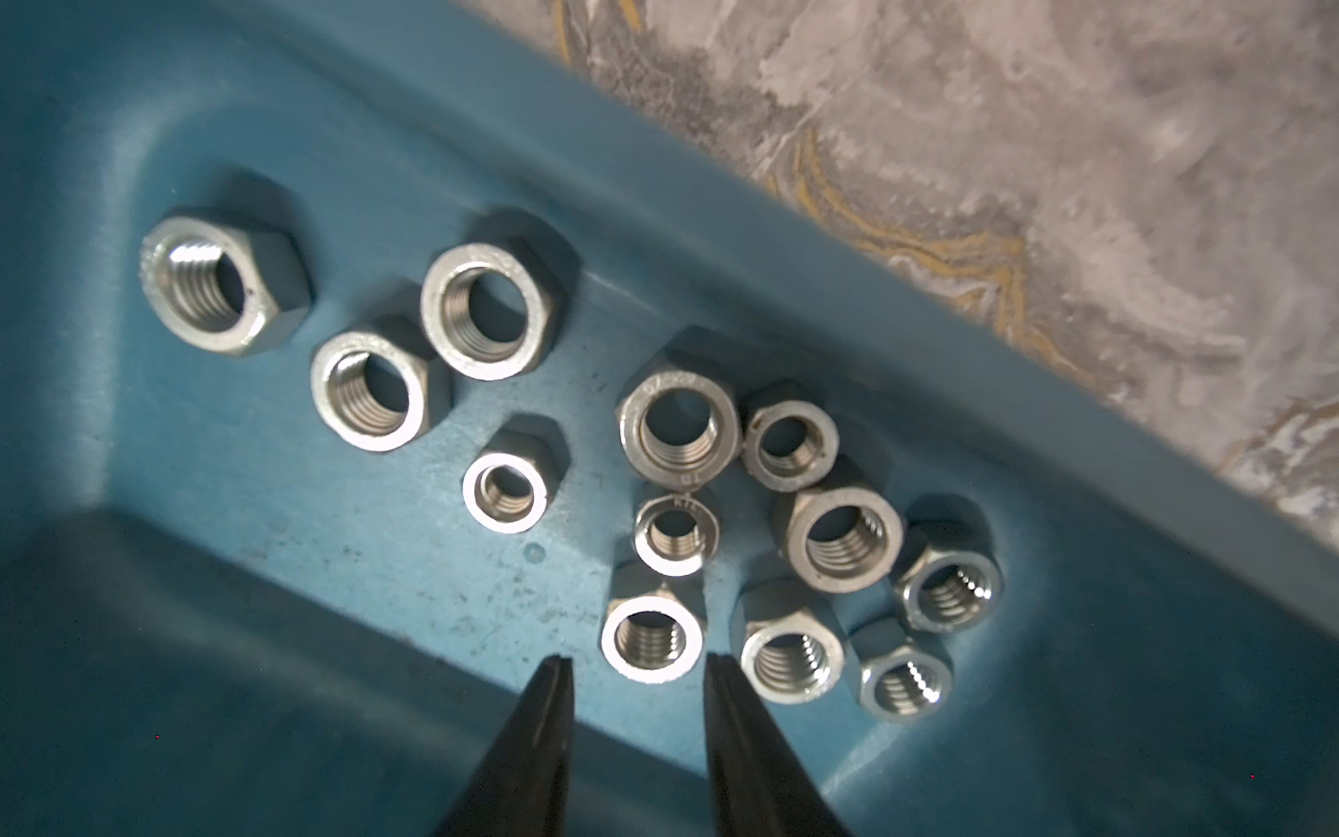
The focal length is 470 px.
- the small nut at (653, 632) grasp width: 0.9 inches
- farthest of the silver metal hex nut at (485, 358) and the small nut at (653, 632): the small nut
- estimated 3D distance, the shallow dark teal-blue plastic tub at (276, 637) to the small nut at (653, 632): 3.8 inches
